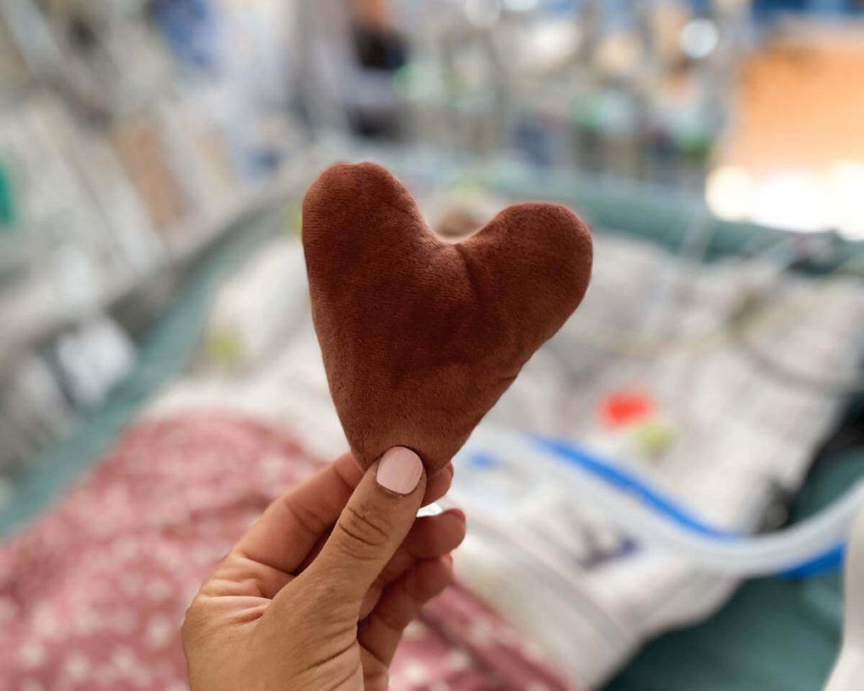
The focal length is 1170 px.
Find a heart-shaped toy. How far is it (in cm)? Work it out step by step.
Pixel: (430, 308)
Edges: (324, 358), (588, 233)
Apparent size = √((588 − 324)² + (358 − 233)²) = 292 px
True size ≈ 10.2 cm
Distance from the camera = focal length × true size / apparent size = 1170 × 10.2 / 292 = 40.9 cm
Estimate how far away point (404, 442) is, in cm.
41.0
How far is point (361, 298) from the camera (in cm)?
40.9
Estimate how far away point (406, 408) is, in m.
0.408
